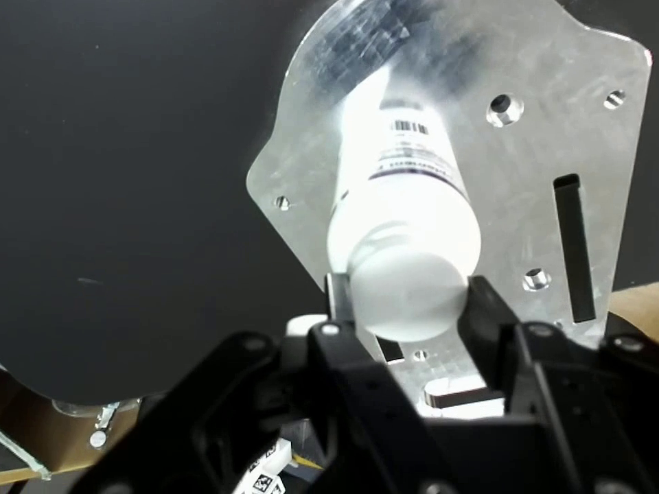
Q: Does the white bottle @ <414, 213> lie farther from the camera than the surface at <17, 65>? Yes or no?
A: no
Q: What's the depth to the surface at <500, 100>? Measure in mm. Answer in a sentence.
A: The surface at <500, 100> is at a depth of 229 millimeters.
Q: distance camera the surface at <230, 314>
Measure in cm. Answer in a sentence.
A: The surface at <230, 314> sits 33.5 centimeters from the camera.
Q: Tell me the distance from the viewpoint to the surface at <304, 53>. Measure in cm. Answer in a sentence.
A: The camera sees the surface at <304, 53> at a depth of 22.6 centimeters.
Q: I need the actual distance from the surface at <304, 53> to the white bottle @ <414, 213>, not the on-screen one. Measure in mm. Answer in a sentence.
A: The real-world distance between the surface at <304, 53> and the white bottle @ <414, 213> is approximately 107 millimeters.
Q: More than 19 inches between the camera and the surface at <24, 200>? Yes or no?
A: no
